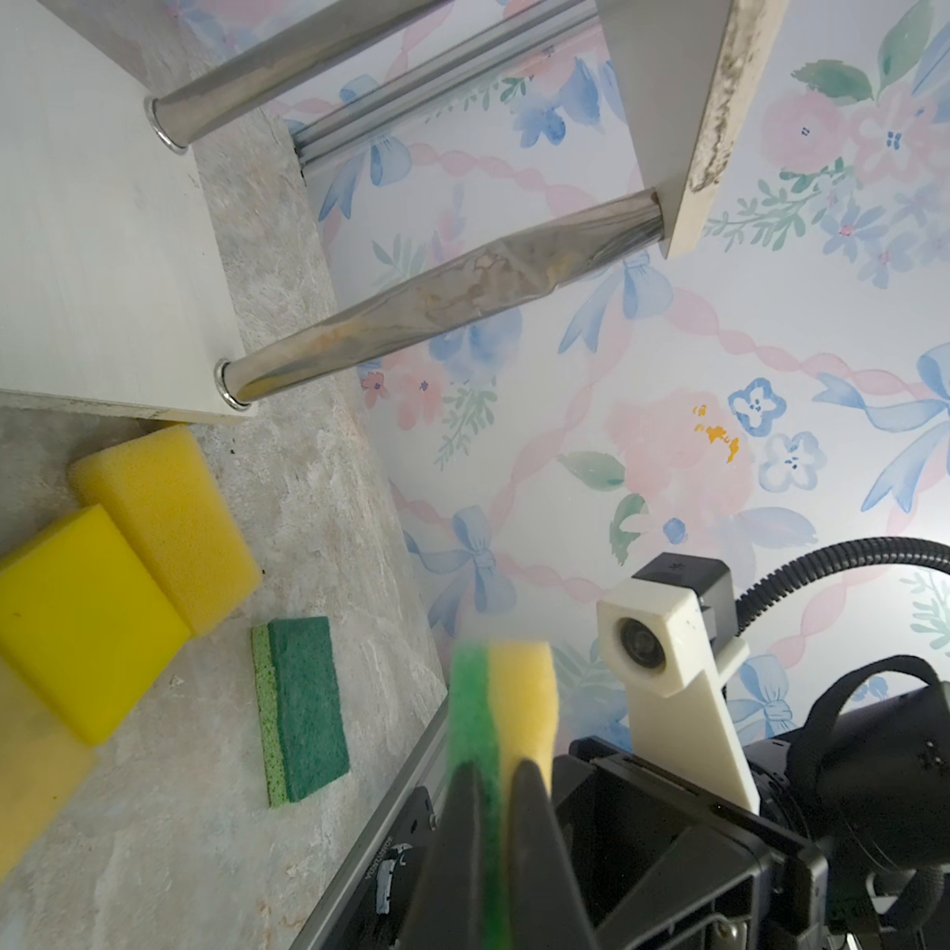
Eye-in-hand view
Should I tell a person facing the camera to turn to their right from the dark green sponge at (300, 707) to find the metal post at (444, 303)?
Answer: No
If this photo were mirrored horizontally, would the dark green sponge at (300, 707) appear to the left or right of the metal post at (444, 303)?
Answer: Right
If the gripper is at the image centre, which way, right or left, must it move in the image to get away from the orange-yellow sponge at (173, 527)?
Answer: Right
